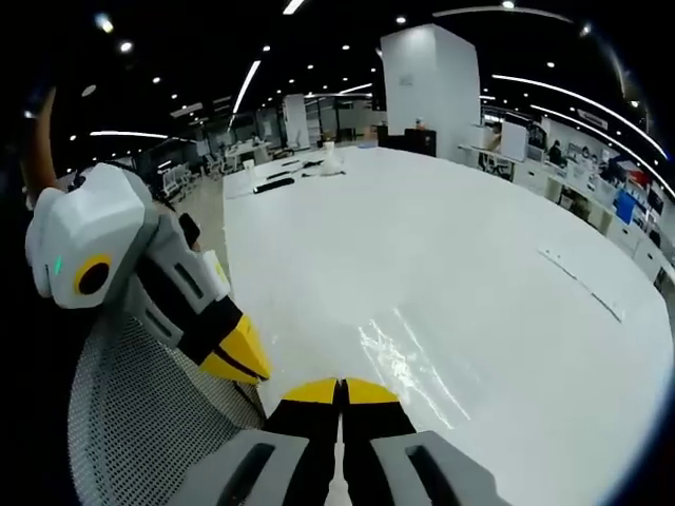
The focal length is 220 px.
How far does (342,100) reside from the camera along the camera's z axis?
4.720 m

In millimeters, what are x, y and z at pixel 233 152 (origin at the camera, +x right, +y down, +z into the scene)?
(-2110, -2389, 3677)

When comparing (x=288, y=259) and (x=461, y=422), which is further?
(x=288, y=259)

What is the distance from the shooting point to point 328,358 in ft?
0.781

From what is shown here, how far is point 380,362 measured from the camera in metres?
0.228

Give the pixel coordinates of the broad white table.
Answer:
(454, 242)

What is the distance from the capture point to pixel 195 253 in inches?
4.50

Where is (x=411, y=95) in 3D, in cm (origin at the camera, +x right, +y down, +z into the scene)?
(92.9, -221.2, 204.7)

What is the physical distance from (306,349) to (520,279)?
372 millimetres

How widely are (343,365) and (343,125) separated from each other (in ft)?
20.657

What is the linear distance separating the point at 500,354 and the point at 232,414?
1.028 ft

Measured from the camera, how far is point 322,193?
0.683m

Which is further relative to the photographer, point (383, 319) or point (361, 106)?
point (361, 106)

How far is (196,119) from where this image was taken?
4062mm

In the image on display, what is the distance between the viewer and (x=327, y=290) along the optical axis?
0.327 metres

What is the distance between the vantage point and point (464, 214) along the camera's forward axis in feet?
1.651

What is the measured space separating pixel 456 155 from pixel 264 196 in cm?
250.1

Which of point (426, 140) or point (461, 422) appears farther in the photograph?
point (426, 140)
